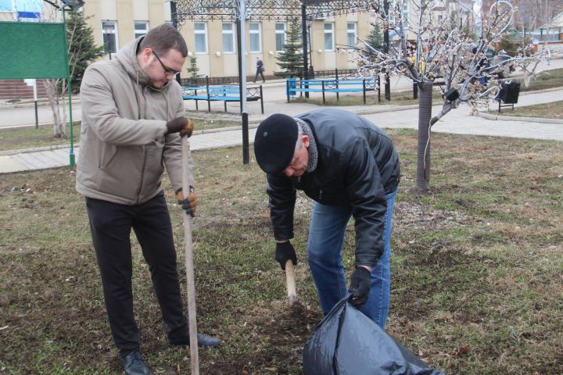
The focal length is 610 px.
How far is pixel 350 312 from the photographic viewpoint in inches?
104

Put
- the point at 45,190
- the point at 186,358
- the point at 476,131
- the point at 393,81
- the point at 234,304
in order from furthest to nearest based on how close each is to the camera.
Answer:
the point at 393,81 > the point at 476,131 > the point at 45,190 > the point at 234,304 > the point at 186,358

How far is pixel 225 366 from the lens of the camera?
3225 millimetres

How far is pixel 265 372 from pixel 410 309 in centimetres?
109

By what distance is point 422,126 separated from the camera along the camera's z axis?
6340 mm

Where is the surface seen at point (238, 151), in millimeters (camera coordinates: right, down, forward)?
(-699, -573, 9789)

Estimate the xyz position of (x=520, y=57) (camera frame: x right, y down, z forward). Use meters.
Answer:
(2.57, -1.40, 6.53)

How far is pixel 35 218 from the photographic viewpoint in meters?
6.19

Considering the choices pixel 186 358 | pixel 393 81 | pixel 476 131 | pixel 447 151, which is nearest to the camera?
pixel 186 358

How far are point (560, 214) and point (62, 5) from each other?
6737 millimetres

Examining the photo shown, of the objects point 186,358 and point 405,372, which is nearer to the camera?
point 405,372

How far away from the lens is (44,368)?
324 centimetres

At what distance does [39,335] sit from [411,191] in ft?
13.6

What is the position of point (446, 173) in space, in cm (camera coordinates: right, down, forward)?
(202, -17, 745)

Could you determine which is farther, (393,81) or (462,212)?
(393,81)

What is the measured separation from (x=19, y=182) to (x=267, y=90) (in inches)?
751

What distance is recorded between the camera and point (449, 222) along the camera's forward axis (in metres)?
5.46

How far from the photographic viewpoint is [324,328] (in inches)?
105

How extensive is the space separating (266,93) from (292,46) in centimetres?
570

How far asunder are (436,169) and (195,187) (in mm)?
3054

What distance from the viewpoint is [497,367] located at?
3037 mm

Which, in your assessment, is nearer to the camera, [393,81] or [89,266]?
[89,266]

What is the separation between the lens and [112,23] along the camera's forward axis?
29.9 m
